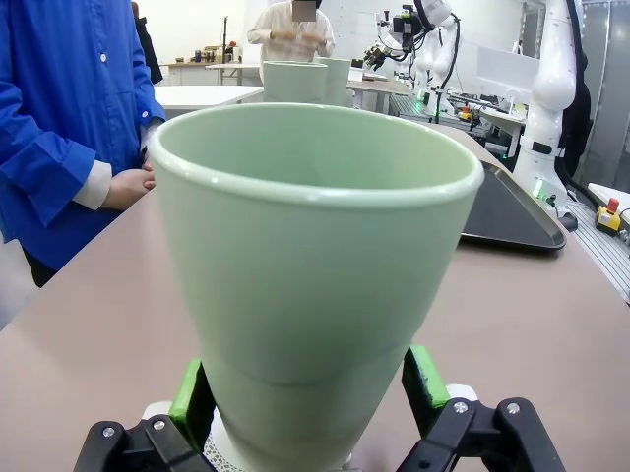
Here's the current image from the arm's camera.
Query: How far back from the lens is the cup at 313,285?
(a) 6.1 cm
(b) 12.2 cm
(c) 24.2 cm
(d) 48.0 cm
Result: (a) 6.1 cm
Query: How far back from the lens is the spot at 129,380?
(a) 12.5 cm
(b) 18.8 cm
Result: (b) 18.8 cm
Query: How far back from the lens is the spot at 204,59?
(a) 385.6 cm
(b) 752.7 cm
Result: (a) 385.6 cm
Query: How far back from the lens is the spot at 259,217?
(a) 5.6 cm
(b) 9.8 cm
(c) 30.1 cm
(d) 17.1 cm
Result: (a) 5.6 cm
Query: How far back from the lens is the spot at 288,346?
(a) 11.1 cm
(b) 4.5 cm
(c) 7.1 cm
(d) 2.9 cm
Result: (c) 7.1 cm
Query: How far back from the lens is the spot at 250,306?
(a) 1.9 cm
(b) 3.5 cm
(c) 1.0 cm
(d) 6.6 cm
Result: (d) 6.6 cm
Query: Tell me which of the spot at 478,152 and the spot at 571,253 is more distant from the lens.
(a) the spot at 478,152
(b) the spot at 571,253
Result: (a) the spot at 478,152
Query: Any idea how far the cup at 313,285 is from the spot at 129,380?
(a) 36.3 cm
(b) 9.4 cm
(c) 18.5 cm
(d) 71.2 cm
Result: (c) 18.5 cm
